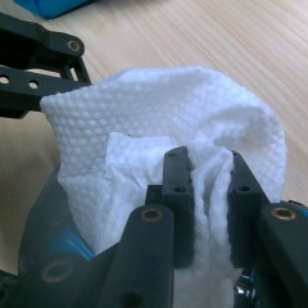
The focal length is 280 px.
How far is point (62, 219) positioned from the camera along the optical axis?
3.89 inches

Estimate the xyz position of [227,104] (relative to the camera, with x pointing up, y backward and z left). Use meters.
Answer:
(0.018, -0.099, -0.027)

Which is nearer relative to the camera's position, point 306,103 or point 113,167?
point 113,167

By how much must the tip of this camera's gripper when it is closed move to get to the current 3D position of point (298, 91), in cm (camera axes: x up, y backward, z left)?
(4.6, -5.9, -7.4)

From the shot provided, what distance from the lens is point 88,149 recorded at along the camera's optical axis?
100 mm

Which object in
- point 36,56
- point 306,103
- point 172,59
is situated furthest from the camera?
point 172,59

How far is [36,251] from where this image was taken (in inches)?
3.65

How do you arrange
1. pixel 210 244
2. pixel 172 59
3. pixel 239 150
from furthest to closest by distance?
pixel 172 59, pixel 239 150, pixel 210 244

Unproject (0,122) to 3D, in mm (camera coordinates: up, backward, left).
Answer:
(20, -182, 96)

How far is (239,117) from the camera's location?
0.322ft

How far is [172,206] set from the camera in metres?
0.073

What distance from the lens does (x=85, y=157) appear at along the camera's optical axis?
3.94 inches

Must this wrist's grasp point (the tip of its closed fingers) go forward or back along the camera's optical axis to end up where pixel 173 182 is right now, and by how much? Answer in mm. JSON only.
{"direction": "back", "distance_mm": 33}

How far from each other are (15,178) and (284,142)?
14.1 cm

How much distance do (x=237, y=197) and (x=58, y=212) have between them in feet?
0.207

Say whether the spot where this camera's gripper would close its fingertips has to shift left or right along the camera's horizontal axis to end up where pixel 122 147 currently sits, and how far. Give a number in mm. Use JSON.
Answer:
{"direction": "left", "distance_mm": 28}

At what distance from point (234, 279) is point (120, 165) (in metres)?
0.051

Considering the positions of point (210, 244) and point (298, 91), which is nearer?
point (210, 244)

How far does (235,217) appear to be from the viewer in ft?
0.241

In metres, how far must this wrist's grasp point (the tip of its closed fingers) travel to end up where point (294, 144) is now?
0.077

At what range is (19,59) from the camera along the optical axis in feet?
0.401

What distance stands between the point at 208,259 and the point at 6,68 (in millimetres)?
99

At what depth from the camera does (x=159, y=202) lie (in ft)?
0.252

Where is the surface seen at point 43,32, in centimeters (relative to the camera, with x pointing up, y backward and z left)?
(4.9, -11.5, 4.4)

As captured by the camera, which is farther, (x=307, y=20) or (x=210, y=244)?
(x=307, y=20)

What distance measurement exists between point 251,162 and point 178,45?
0.130 metres
